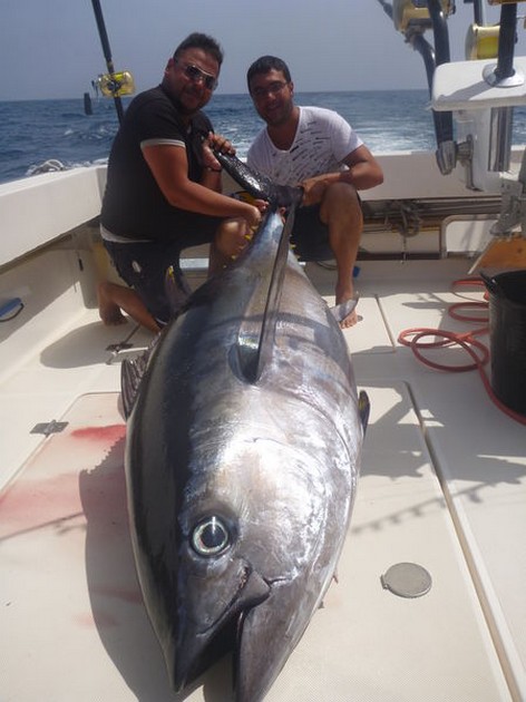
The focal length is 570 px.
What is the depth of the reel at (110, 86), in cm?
266.3
